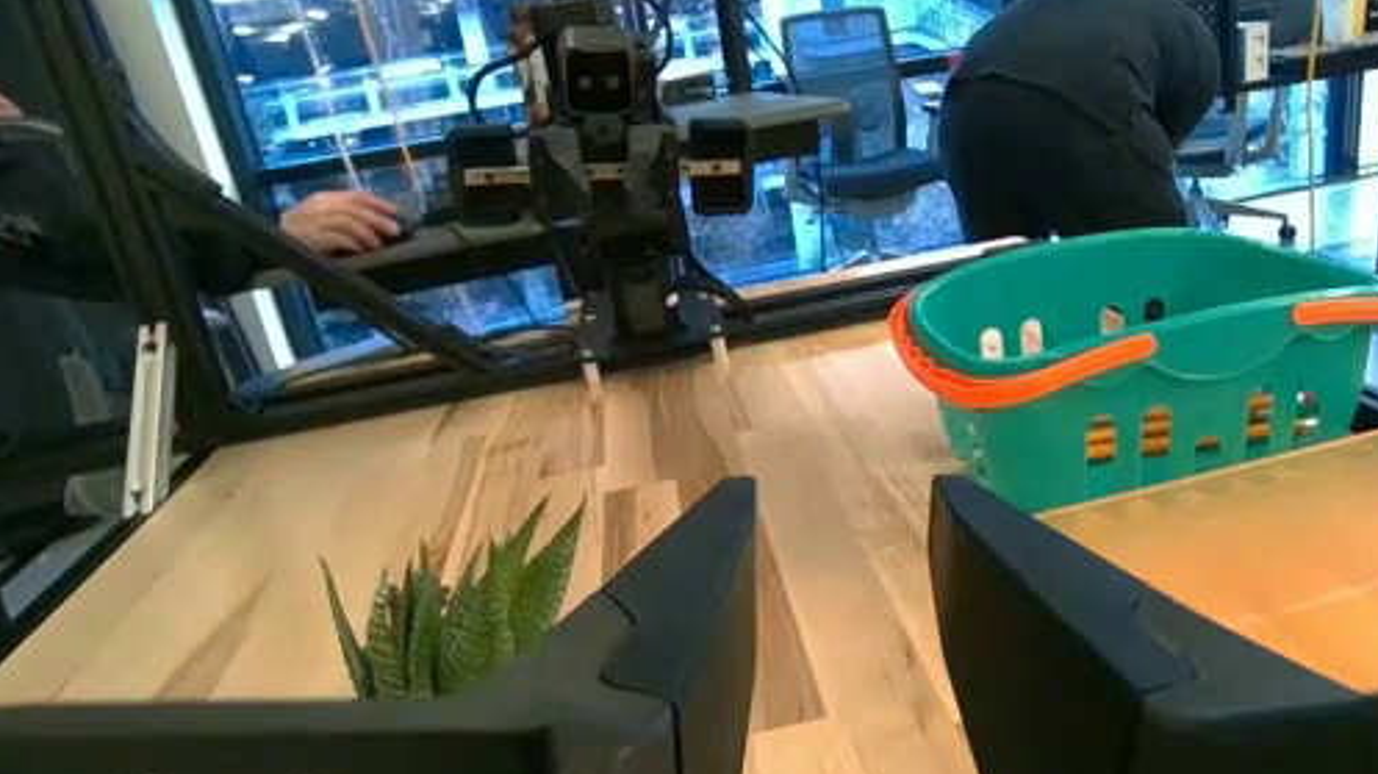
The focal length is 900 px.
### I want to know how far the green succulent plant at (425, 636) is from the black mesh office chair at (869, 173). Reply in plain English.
The vector from the green succulent plant at (425, 636) to the black mesh office chair at (869, 173) has a length of 339.7 centimeters.

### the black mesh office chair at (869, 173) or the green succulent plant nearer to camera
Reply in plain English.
Between the black mesh office chair at (869, 173) and the green succulent plant, the one more in the foreground is the green succulent plant.

